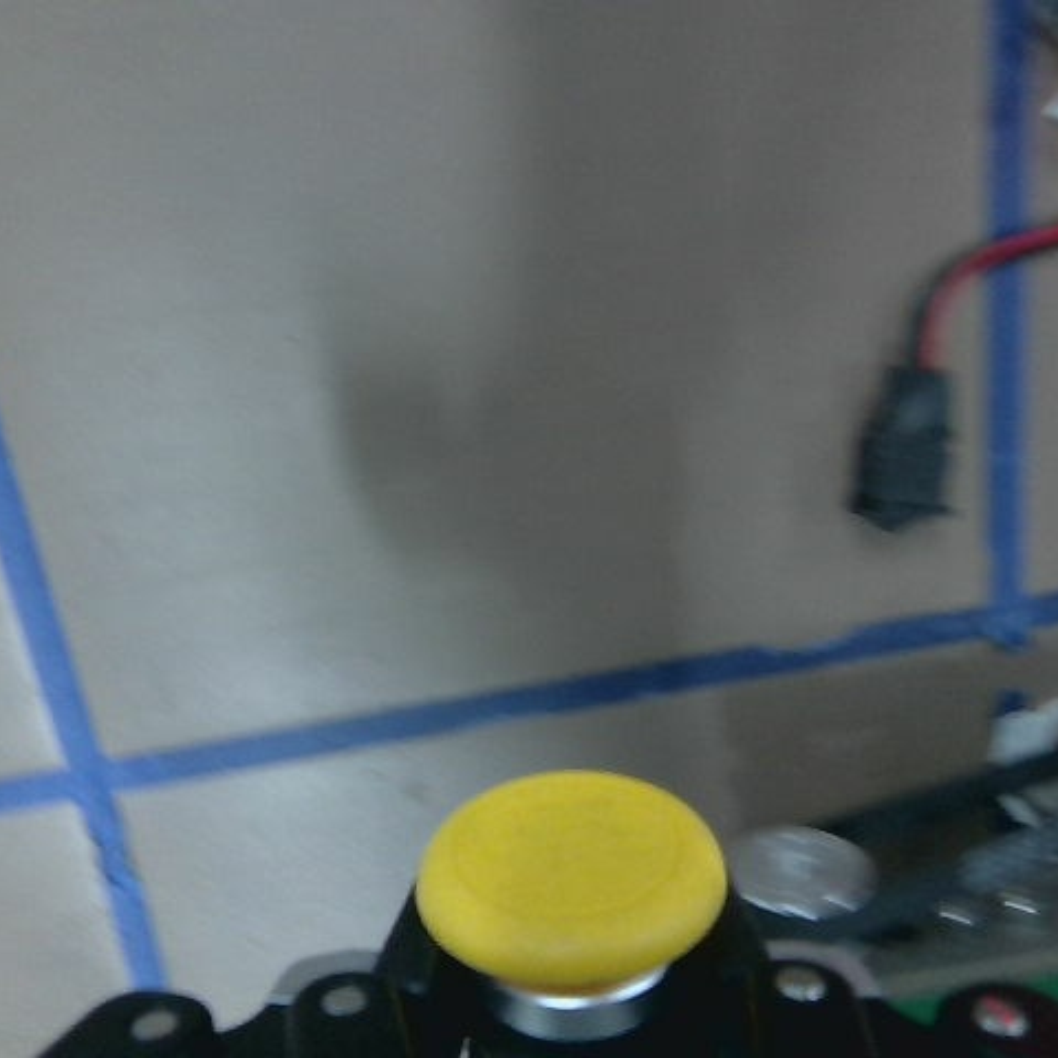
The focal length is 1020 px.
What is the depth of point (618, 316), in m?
0.237
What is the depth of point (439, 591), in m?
0.254
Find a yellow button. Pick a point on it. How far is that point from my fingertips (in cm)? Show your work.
Where the fingertips would meet: at (561, 899), depth ≈ 16.0 cm
Yellow button: at (567, 880), depth ≈ 12.7 cm
Ahead = object depth - fingertip depth = 12.7 - 16.0 = -3.3 cm
Right of the fingertips ≈ -0.2 cm
Down from the fingertips ≈ -1.4 cm
Total distance = sqrt(ahead^2 + right^2 + down^2) = sqrt((-3.3)^2 + (-0.2)^2 + (-1.4)^2) = 3.6 cm
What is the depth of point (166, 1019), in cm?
10.7
